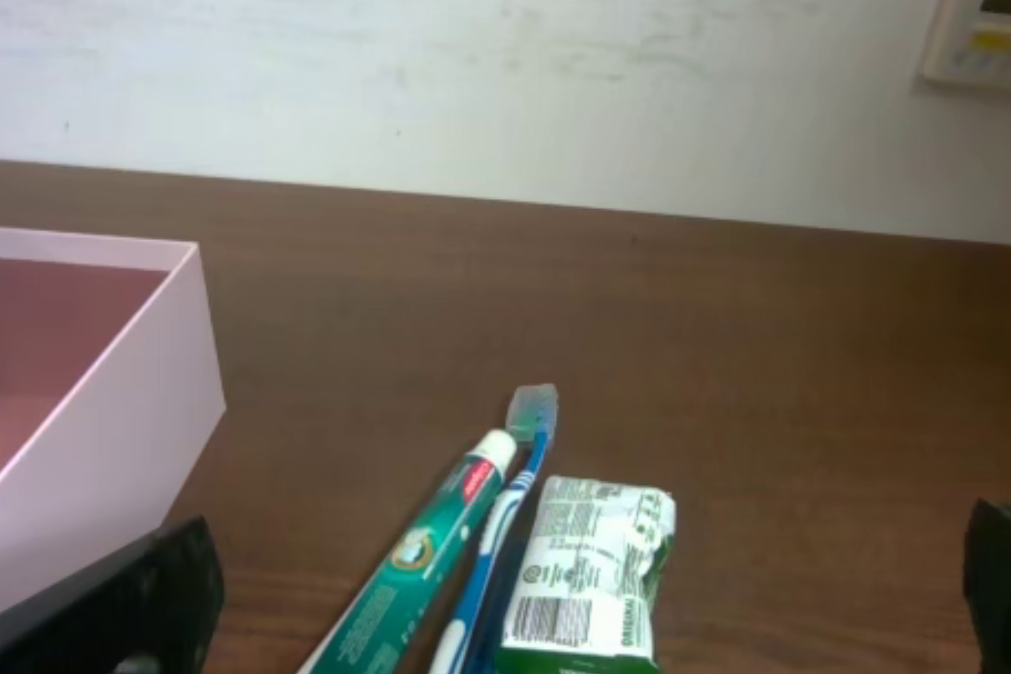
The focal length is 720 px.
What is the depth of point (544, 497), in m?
0.29
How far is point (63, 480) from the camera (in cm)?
22.3
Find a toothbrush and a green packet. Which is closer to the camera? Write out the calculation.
Toothbrush: at (533, 411), depth ≈ 36.1 cm
Green packet: at (577, 632), depth ≈ 23.6 cm
Compare the depths: 23.6 < 36.1
Answer: green packet
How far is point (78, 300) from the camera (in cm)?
30.8
